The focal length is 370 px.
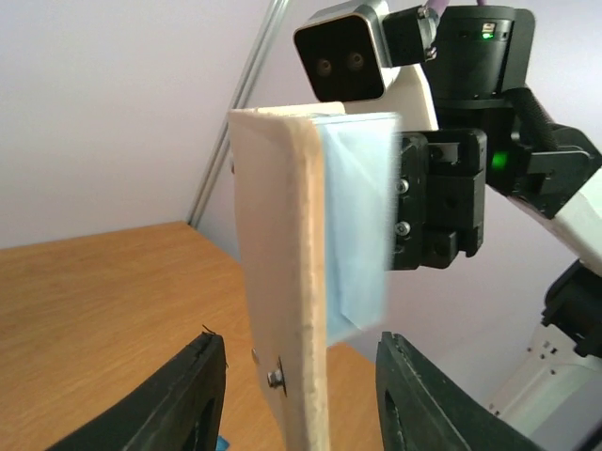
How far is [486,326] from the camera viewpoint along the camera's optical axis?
74.6 centimetres

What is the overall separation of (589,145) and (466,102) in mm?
107

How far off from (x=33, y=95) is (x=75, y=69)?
7.5cm

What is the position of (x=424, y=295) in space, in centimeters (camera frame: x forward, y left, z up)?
(79.0, -27.2, -15.6)

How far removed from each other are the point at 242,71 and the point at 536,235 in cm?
73.2

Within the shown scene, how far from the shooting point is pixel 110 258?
0.73m

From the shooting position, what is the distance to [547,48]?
636mm

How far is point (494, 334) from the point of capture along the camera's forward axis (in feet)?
2.44

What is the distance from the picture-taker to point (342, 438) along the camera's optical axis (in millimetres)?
586

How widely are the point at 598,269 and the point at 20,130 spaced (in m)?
0.76

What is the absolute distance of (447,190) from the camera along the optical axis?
182mm

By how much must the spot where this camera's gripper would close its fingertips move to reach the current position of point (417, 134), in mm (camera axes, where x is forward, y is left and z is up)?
(80, -56, 76)

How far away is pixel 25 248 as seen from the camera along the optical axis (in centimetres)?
65.1

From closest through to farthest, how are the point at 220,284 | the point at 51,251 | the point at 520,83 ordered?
1. the point at 520,83
2. the point at 51,251
3. the point at 220,284

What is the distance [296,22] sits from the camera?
2.766 feet

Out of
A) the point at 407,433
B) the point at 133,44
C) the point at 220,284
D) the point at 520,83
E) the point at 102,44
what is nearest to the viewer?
the point at 407,433

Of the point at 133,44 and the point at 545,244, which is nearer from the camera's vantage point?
the point at 133,44

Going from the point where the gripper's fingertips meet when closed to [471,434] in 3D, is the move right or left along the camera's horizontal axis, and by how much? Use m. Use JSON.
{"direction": "right", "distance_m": 0.025}

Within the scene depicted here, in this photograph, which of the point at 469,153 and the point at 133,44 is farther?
the point at 133,44

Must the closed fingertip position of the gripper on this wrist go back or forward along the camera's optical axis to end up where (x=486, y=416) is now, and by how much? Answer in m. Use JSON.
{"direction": "back", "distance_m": 0.038}

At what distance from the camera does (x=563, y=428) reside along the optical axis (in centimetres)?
70.2

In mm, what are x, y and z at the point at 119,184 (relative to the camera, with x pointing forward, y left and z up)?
(769, 374, 80)

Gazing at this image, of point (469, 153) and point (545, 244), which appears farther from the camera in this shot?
point (545, 244)

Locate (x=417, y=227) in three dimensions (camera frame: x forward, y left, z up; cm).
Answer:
(18.1, -5.9, -0.2)

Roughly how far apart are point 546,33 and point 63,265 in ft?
3.10

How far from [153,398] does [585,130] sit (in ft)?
2.61

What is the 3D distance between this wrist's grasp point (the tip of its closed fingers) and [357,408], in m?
0.65
